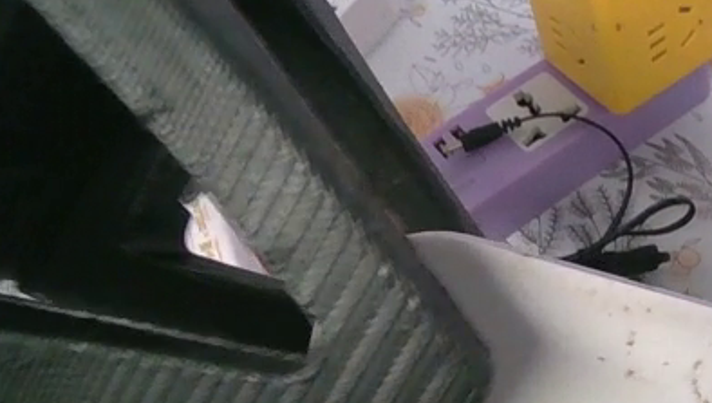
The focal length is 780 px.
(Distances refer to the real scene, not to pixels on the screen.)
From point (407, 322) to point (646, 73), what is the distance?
0.264 meters

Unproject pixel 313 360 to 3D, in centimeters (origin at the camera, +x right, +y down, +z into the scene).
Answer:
(-0.3, 1.4, 6.7)

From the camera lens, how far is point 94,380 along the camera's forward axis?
0.229 feet

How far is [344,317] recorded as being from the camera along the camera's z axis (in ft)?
0.216

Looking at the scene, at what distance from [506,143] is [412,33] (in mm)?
137

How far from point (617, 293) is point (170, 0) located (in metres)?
0.049

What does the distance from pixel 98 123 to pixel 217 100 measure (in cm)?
6.2

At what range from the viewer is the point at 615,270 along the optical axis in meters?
0.290

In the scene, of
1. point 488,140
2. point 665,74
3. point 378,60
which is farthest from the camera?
point 378,60

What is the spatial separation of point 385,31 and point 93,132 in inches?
13.34

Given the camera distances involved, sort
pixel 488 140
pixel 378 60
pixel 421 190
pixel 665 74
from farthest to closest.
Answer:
pixel 378 60 > pixel 488 140 > pixel 665 74 > pixel 421 190

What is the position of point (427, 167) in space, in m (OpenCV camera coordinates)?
(0.010, -0.005, 0.107)

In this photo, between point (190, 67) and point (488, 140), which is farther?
point (488, 140)

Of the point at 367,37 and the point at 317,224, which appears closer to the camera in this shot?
the point at 317,224

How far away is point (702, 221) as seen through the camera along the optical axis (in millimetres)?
302

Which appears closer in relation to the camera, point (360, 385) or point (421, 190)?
point (360, 385)

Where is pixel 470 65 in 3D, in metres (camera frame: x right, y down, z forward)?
(0.061, -0.070, 0.407)

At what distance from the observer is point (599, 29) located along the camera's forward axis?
281mm

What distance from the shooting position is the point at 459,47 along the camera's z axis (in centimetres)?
41.9

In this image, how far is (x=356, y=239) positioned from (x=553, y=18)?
10.73 inches

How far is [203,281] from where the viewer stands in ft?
0.376

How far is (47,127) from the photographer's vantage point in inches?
4.62

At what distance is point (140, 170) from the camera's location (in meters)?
0.121
